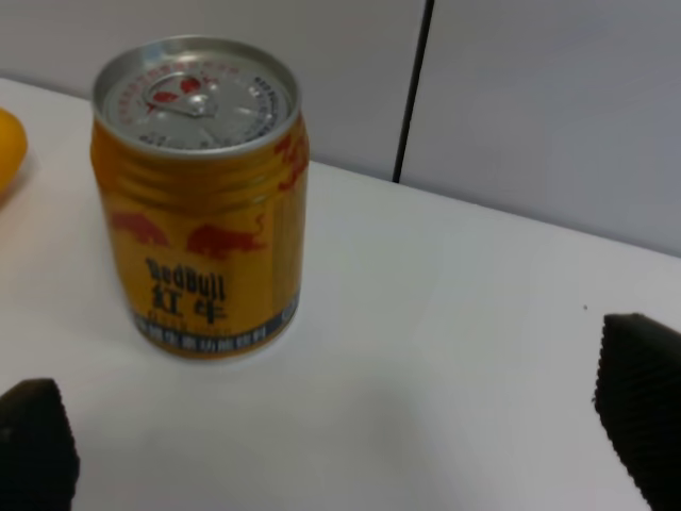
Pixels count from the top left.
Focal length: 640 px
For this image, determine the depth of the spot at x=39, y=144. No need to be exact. 13 inches.
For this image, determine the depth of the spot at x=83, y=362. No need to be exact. 9 inches.
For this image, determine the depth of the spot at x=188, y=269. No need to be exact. 8 inches.
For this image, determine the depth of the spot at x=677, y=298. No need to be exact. 11 inches.
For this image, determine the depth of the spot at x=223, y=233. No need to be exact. 7 inches.
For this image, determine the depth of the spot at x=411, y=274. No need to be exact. 11 inches.
